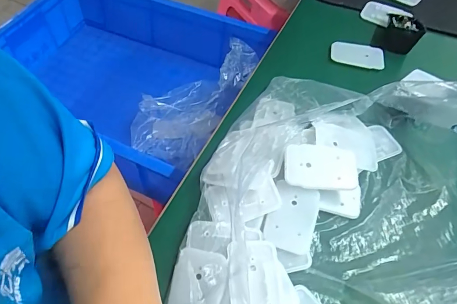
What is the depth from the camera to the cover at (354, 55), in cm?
49.6
